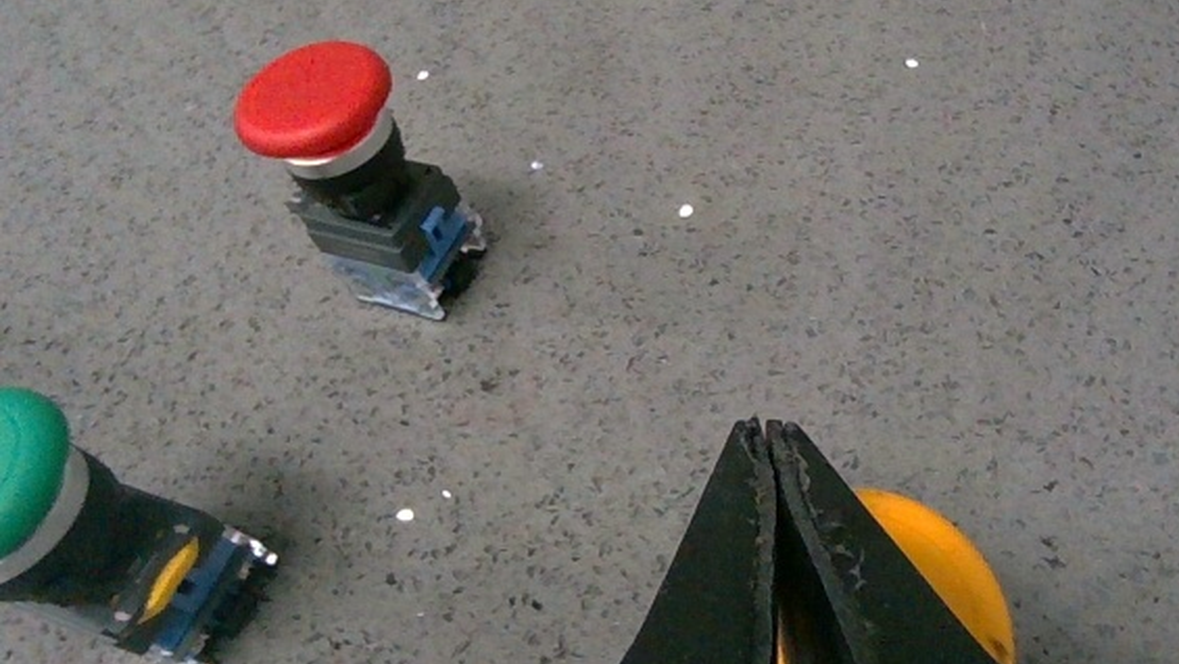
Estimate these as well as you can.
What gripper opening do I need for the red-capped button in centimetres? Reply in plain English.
Roughly 3.7 cm.
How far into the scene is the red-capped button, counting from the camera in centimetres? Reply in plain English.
It's roughly 20.0 cm from the lens.
